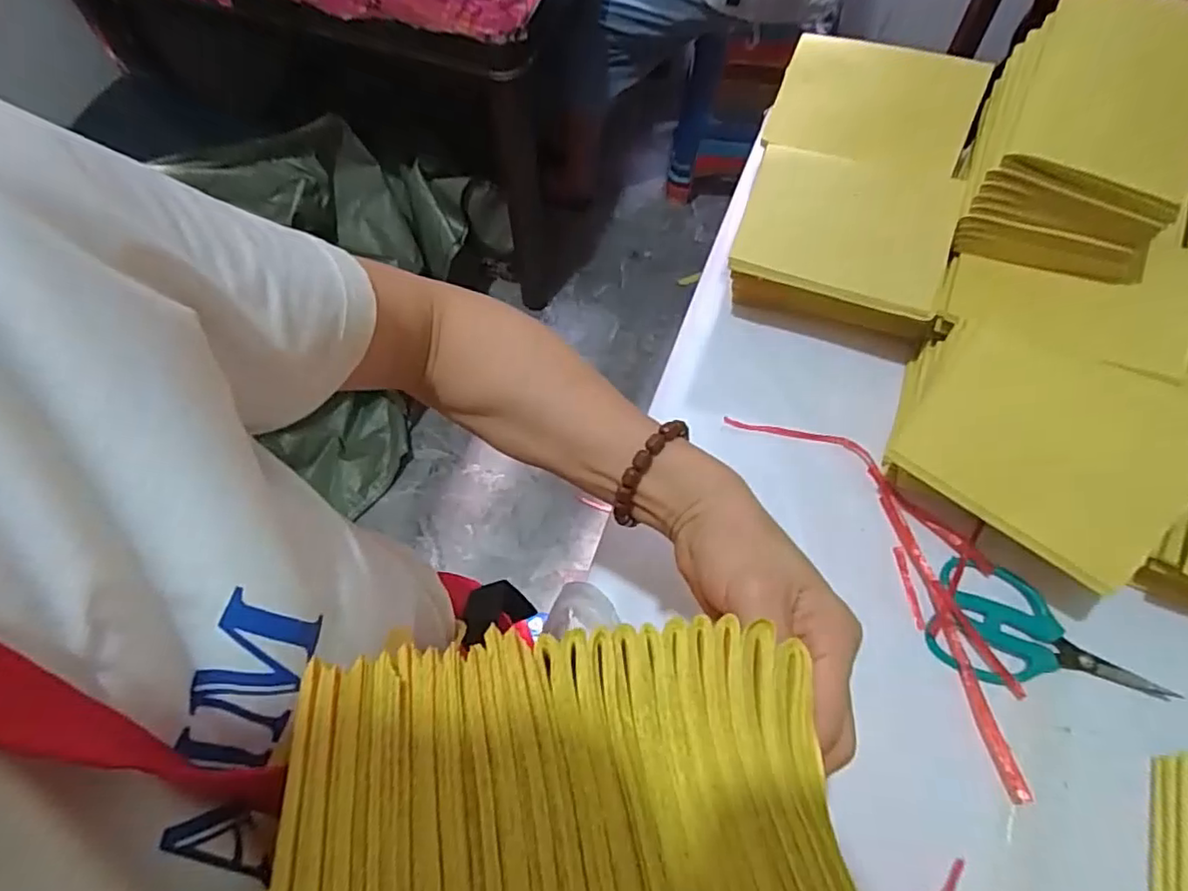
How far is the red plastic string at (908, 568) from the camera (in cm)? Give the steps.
Edges: (740, 420), (1031, 803)
Real span: about 35.6 cm
Apparent span = sqrt((1031 - 740)^2 + (803 - 420)^2) = 481 px
Focal length: about 610 px
Distance = focal length * real span / apparent span = 610 * 35.6 / 481 = 45.1 cm
